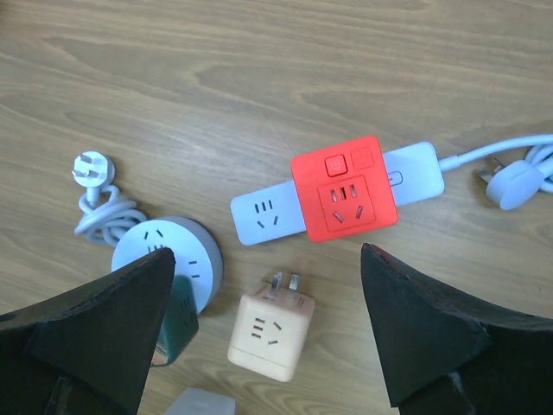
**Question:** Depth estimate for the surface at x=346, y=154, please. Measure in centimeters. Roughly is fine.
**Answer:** It's about 22 cm away.

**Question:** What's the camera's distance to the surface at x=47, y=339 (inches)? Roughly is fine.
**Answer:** 3 in from the camera.

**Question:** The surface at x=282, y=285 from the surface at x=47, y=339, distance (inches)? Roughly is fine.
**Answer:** Roughly 10 in in a straight line.

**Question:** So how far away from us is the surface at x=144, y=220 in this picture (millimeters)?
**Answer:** Estimated at 335 mm.

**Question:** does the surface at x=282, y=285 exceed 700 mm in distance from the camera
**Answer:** Nope

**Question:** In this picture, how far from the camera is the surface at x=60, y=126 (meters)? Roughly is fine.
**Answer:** 0.37 m or so.

